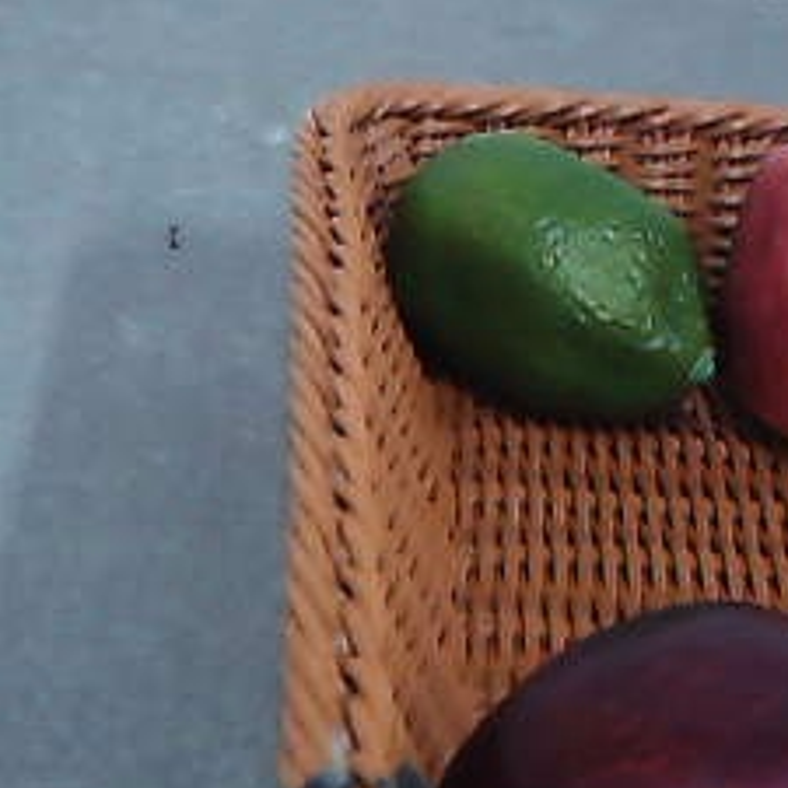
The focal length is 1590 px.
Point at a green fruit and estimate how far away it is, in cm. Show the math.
Location: (548, 281)
Edges: (397, 209), (713, 367)
Span in pixels = √((713 − 397)² + (367 − 209)²) = 353 px
Actual span ≈ 8.1 cm
Depth = focal length × actual span / span in pixels = 1590 × 8.1 / 353 = 36.5 cm
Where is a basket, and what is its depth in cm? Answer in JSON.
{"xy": [460, 537], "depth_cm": 33.2}
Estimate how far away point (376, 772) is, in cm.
19.9
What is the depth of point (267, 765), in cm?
29.2
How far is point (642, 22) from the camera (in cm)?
67.6
